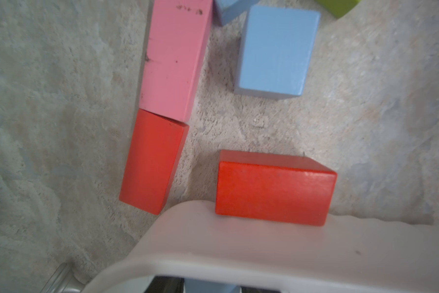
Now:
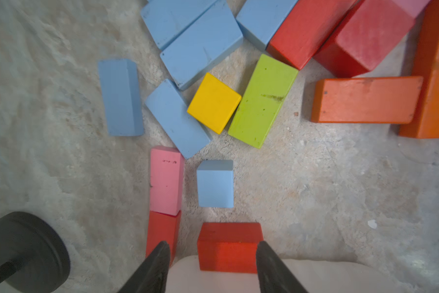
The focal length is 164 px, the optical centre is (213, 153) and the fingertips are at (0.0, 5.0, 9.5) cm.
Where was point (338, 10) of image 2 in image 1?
out of view
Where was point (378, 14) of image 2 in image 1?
out of view
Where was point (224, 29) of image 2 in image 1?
out of view
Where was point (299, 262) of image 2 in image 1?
[363, 220]
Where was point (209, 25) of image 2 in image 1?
out of view
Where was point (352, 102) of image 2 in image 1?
out of view
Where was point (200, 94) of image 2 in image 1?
out of view
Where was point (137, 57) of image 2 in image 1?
out of view
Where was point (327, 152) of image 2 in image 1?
out of view
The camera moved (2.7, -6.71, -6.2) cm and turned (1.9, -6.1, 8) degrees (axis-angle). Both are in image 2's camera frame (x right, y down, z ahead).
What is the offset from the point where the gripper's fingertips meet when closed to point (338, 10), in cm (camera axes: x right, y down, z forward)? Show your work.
Match in image 1: out of view, so can't triangulate
Depth by eye ≈ 10.7 cm
Right of the camera ≈ 8.2 cm
Down from the camera ≈ -8.8 cm
Offset = (right, down, depth) - fingertips = (8.2, -8.8, 10.7) - (0.0, 5.0, 9.5) = (8.2, -13.8, 1.2) cm
Between the fingers? no
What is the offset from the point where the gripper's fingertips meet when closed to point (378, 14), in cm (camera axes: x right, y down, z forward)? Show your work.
Match in image 1: out of view, so can't triangulate
Depth by eye ≈ 9.4 cm
Right of the camera ≈ 9.5 cm
Down from the camera ≈ -7.5 cm
Offset = (right, down, depth) - fingertips = (9.5, -7.5, 9.4) - (0.0, 5.0, 9.5) = (9.5, -12.5, -0.1) cm
Between the fingers? no
